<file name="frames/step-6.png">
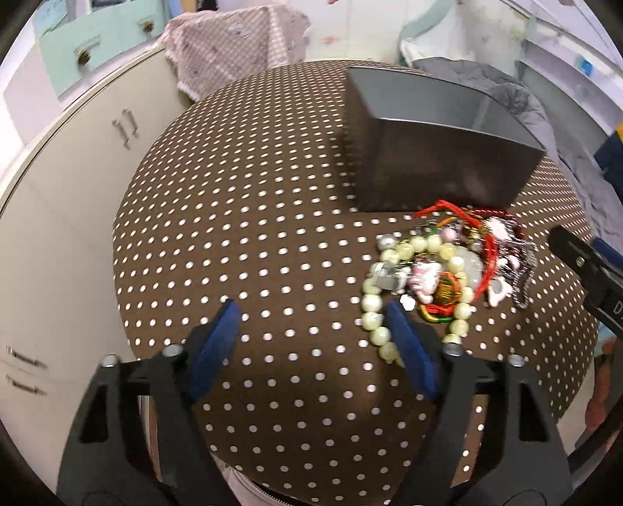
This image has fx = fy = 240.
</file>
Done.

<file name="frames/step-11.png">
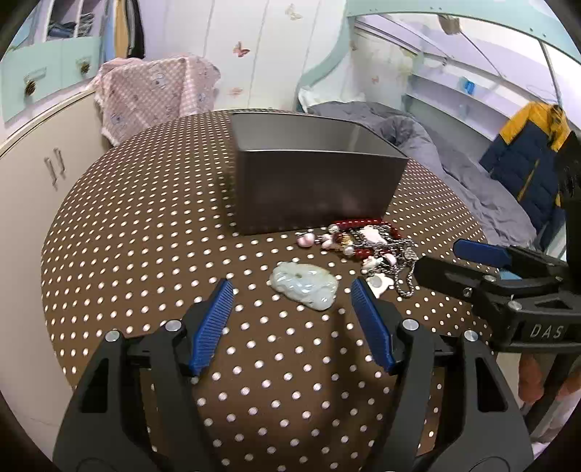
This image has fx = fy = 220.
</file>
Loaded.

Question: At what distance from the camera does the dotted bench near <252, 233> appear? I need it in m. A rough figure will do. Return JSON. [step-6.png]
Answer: {"answer_m": 0.15}

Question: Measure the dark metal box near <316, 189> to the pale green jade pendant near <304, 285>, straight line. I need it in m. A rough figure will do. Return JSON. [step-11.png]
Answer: {"answer_m": 0.07}

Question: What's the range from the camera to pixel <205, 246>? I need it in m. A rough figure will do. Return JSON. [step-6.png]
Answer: {"answer_m": 0.14}

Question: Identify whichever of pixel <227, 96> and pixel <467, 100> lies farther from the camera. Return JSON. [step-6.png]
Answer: {"answer": "pixel <227, 96>"}

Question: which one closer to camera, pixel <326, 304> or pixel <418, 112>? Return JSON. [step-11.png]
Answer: {"answer": "pixel <326, 304>"}

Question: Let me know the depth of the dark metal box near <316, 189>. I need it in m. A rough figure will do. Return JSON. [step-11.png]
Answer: {"answer_m": 0.16}

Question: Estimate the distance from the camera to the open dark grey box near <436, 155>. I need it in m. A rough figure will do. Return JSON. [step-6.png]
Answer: {"answer_m": 0.11}

